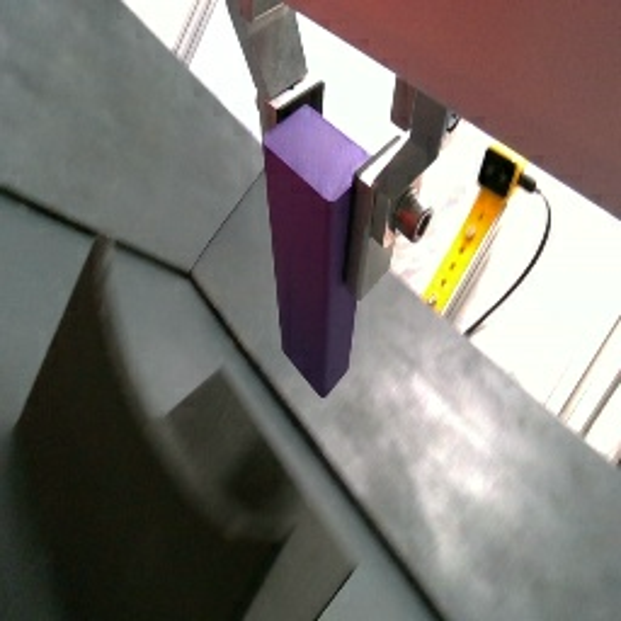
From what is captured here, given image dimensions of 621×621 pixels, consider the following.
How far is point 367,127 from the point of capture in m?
0.620

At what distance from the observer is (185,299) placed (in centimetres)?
41.2

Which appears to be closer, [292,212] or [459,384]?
[292,212]

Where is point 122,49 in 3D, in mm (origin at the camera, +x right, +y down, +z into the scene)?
(-193, -212, 403)

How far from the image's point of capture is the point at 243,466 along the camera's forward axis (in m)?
0.208

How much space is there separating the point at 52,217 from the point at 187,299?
0.137 m

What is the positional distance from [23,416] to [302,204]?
0.457 feet

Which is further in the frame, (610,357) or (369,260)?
(610,357)

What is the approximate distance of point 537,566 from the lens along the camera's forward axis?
287 millimetres

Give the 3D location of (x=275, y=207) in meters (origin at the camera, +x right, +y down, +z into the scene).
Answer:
(-0.010, -0.028, 0.132)

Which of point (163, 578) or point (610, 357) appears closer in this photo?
point (163, 578)

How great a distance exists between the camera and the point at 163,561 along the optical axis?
10.8 centimetres

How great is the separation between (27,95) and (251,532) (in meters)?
0.363

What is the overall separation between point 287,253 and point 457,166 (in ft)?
1.563

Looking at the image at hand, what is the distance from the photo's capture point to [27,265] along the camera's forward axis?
0.844 ft

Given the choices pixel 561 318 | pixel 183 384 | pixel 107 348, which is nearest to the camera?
pixel 107 348

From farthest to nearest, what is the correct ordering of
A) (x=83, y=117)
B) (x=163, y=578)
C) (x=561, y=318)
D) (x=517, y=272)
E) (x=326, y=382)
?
1. (x=517, y=272)
2. (x=561, y=318)
3. (x=83, y=117)
4. (x=326, y=382)
5. (x=163, y=578)

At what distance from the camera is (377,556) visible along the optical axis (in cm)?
28.3

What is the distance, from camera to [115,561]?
0.118m

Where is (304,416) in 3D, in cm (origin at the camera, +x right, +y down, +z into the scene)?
(0.1, 7.1, 35.1)

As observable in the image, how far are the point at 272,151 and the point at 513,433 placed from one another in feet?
1.094

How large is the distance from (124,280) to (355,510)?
0.832 feet

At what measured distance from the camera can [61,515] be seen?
0.136 m
